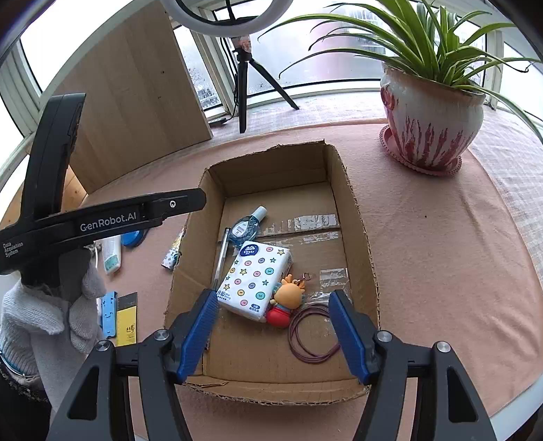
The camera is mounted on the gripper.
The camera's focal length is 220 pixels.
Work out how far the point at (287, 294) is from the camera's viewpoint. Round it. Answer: Somewhere near 18 cm.
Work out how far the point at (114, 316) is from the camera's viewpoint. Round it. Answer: Somewhere near 24 cm.
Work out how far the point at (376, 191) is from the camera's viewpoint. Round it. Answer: Somewhere near 26 cm.
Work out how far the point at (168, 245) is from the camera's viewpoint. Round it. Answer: Somewhere near 30 cm.
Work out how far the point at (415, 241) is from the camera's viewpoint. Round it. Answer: Somewhere near 21 cm.
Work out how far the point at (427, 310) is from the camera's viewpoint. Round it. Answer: Somewhere near 16 cm.
